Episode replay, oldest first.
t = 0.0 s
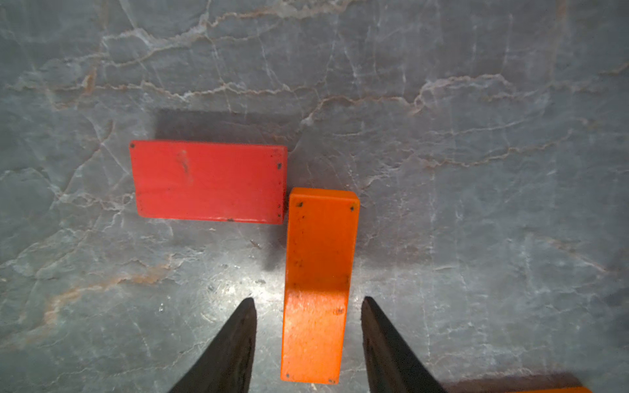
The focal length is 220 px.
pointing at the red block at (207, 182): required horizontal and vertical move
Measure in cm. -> 4.2 left / 5.0 up
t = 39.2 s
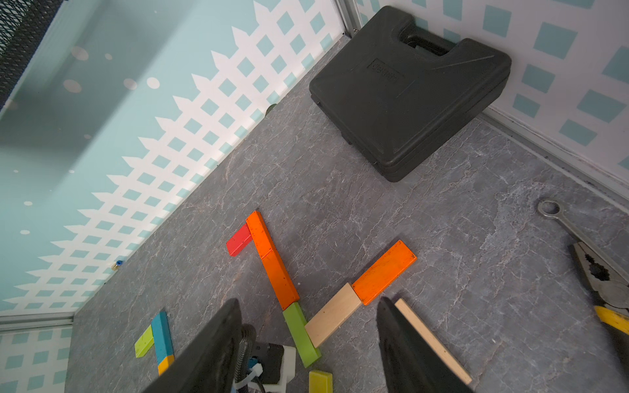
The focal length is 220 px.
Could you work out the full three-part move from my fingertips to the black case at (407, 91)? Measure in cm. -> 13.4 right / 6.6 up / 26.7 forward
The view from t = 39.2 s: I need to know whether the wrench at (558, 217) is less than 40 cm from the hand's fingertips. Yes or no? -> Yes
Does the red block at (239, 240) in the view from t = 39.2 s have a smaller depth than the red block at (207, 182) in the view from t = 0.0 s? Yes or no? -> No
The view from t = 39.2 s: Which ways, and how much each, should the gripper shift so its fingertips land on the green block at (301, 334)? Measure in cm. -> 1.3 left / 23.1 down / 13.6 forward
